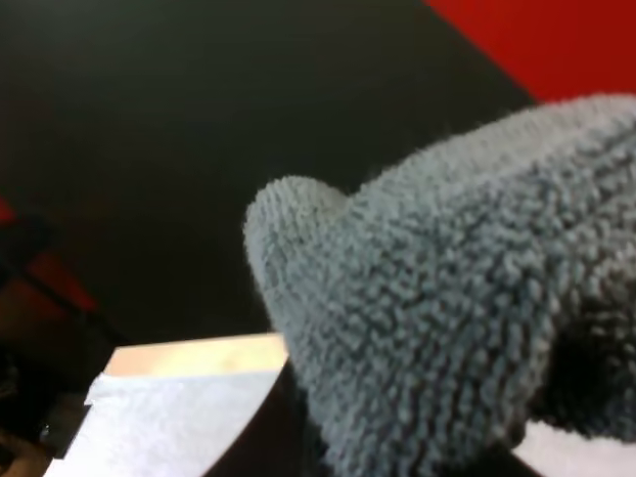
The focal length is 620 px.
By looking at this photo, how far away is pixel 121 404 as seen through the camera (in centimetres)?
75.2

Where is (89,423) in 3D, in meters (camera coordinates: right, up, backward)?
(-0.278, -0.225, -0.763)

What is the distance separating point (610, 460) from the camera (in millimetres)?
419

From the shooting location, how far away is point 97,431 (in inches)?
29.27

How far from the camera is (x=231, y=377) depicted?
680 millimetres

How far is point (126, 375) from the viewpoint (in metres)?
0.79

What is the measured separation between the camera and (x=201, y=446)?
2.082 feet

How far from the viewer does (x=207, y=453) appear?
0.62 m

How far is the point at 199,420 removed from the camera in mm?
661

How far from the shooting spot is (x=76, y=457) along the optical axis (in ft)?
2.41
